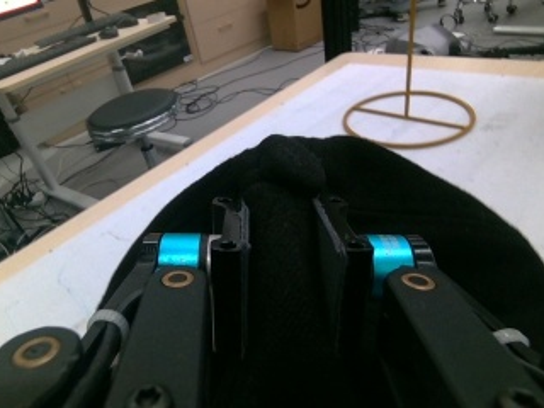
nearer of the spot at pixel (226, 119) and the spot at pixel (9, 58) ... The spot at pixel (9, 58)
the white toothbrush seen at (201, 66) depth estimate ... Not in frame
